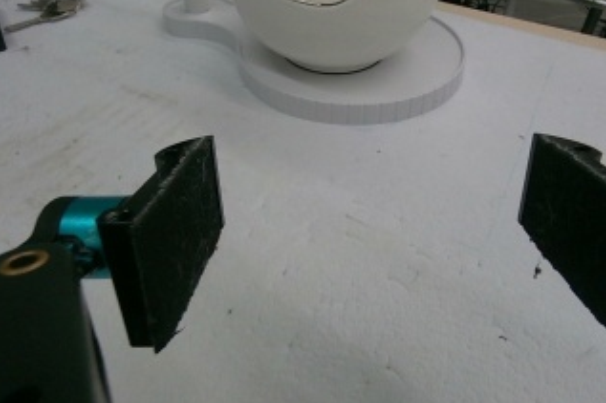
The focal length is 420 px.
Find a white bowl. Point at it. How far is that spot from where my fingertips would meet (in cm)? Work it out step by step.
Where the fingertips would meet: at (370, 207), depth ≈ 11.2 cm
White bowl: at (333, 8), depth ≈ 21.9 cm
Forward = object depth − fingertip depth = 21.9 − 11.2 = 10.7 cm
Right of the fingertips ≈ -1.1 cm
Down from the fingertips ≈ -9.9 cm
Straight-line distance = √(forward² + right² + down²) = √(10.7² + (-1.1)² + (-9.9)²) = 14.6 cm
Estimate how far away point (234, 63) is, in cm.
31.2
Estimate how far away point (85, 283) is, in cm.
17.7
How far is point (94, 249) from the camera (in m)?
0.078
